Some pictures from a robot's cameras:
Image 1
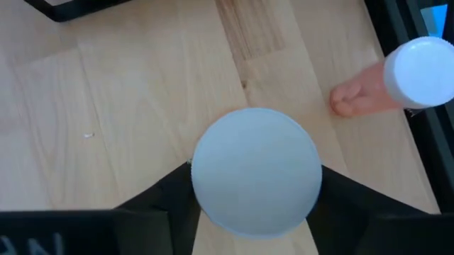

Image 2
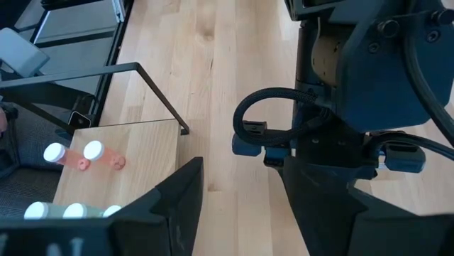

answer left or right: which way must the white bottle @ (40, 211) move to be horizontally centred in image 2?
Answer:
Right.
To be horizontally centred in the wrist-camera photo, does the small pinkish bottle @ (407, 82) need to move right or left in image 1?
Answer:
Left.
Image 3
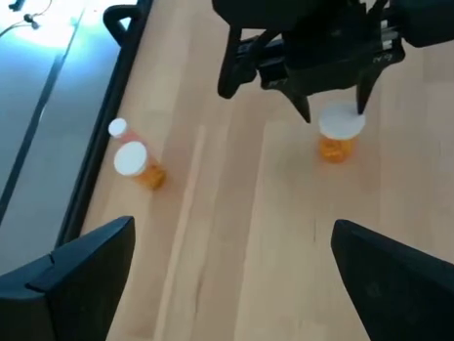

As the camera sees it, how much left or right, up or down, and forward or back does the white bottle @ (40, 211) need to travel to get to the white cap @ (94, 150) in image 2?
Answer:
55 mm to the right, 73 mm up, 23 mm forward.
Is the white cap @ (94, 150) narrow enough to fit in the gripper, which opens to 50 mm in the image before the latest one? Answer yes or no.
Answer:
Yes.
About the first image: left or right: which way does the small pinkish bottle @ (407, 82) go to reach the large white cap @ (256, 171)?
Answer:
Left.
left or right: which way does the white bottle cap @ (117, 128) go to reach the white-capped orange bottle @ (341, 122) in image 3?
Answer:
Right.
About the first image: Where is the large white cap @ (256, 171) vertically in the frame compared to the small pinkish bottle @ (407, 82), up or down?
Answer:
Down.
